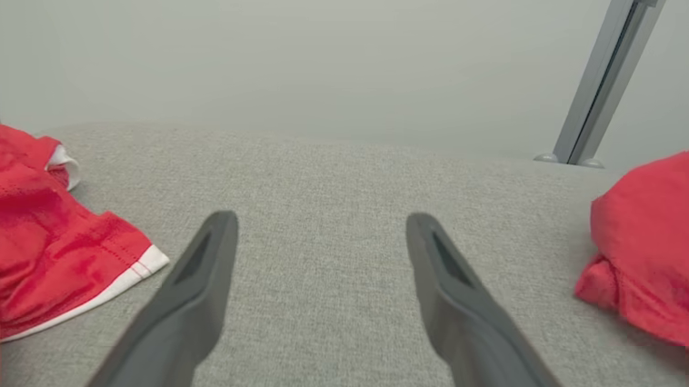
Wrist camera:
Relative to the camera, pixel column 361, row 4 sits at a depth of 63.4cm.
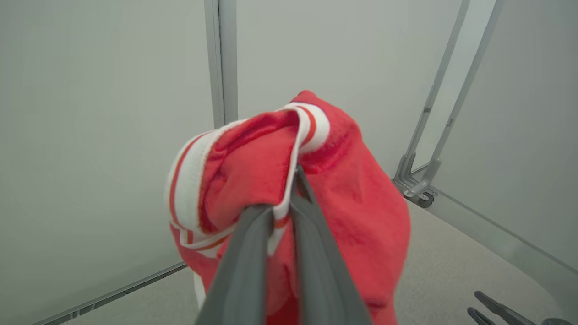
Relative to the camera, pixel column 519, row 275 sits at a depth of 49.0cm.
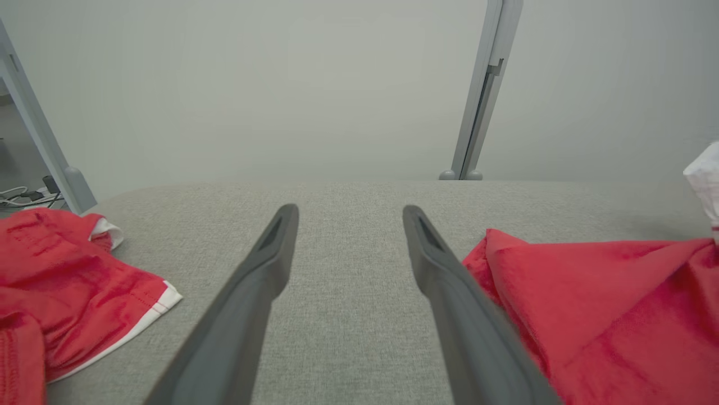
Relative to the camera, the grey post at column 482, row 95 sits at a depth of 63.4cm.
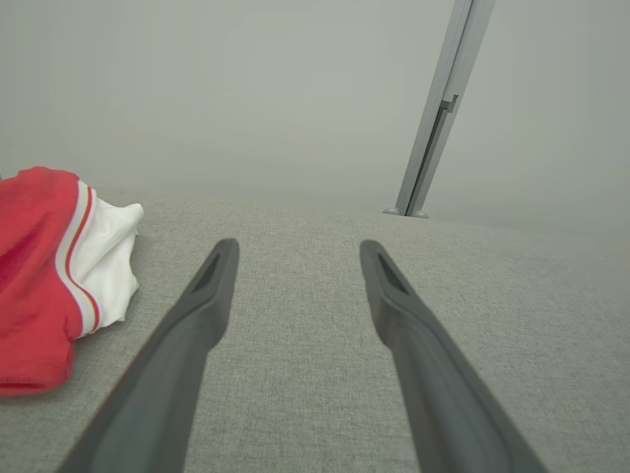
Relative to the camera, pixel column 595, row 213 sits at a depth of 77.0cm.
